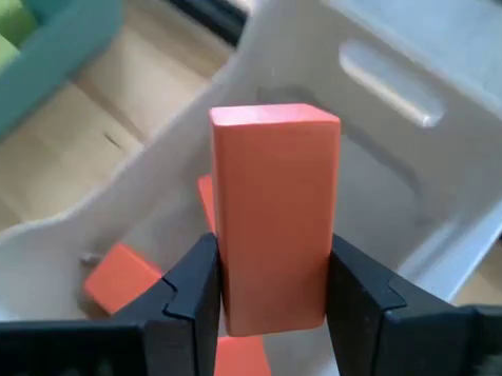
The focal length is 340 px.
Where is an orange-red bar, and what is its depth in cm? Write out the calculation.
Position in the image: (274, 140)
Edge pixels: (218, 222), (333, 216)
Span in the image = sqrt((333 - 218)**2 + (222 - 216)**2) = 115 px
True span ~ 2.8 cm
Depth = focal length * true span / span in the image = 340 * 2.8 / 115 = 8.3 cm
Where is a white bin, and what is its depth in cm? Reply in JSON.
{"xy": [438, 174], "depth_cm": 18.5}
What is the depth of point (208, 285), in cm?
7.9
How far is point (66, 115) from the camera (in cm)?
24.6
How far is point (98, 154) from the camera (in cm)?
23.6
